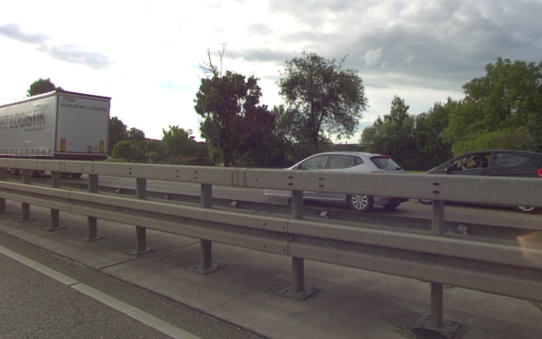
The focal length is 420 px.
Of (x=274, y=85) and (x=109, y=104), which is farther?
(x=274, y=85)

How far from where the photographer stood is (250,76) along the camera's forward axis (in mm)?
26763

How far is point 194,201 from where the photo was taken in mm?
11473

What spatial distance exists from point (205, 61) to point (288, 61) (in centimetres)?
650

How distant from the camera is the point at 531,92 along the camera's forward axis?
45.4 metres

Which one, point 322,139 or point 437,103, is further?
point 437,103

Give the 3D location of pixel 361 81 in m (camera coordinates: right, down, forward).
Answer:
(4.76, -4.48, 21.48)

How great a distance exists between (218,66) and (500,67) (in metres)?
37.6

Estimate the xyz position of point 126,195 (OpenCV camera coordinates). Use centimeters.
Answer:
(-448, 77, 1317)

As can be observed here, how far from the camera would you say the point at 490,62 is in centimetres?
4741

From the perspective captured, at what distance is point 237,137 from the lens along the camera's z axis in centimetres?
2530

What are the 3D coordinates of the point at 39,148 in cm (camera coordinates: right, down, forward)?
(-1099, -98, 2020)

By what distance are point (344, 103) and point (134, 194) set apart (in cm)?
1190

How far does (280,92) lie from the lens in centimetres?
2326

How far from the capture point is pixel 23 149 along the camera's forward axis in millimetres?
21542

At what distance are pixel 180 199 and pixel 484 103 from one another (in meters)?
45.9

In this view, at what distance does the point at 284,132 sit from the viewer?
24413mm

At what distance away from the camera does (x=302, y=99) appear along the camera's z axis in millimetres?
24605

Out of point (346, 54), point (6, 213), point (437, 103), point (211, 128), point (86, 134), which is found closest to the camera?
point (6, 213)

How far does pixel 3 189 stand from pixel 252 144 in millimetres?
18761

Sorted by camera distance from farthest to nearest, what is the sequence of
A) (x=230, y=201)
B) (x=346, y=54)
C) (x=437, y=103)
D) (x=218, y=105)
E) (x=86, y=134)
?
(x=437, y=103)
(x=218, y=105)
(x=346, y=54)
(x=86, y=134)
(x=230, y=201)

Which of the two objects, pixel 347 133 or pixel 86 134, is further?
pixel 347 133

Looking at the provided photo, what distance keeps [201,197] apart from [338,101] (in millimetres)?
11912
